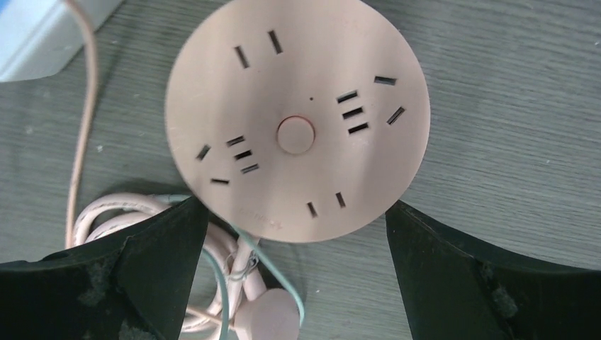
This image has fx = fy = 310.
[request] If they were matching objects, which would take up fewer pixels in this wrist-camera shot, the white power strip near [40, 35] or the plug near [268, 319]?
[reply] the plug
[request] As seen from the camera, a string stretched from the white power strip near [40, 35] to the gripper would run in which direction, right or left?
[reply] right
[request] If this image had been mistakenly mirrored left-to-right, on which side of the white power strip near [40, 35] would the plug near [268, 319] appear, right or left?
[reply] left
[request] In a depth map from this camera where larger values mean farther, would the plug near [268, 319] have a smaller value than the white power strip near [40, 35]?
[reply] no
